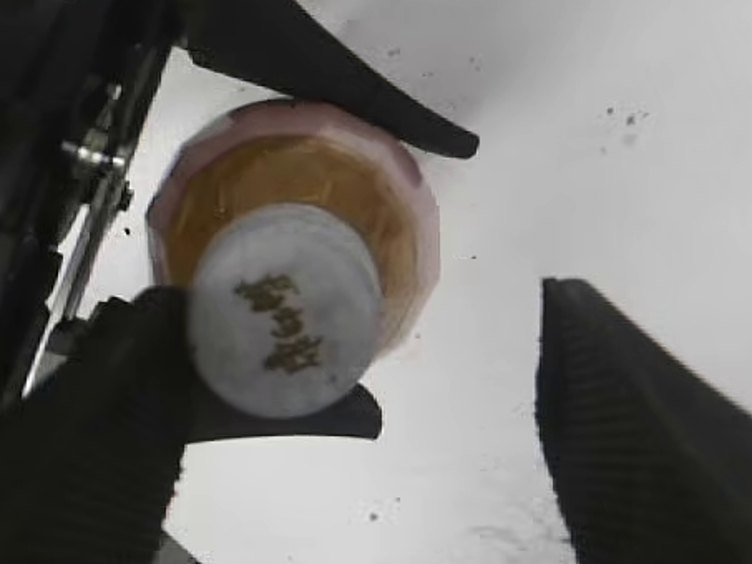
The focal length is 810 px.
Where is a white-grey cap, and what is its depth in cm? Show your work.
Pixel: (286, 297)
Edges: (278, 416), (293, 204)
Span in pixels = √((293 - 278)² + (416 - 204)²) = 213 px
Real span ≈ 3.0 cm
Distance from the camera = focal length × real span / span in pixels = 810 × 3.0 / 213 = 11.4 cm
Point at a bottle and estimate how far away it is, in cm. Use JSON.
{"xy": [294, 218], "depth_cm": 11.7}
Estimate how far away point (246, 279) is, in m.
0.11
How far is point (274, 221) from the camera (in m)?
0.12
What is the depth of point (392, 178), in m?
0.16
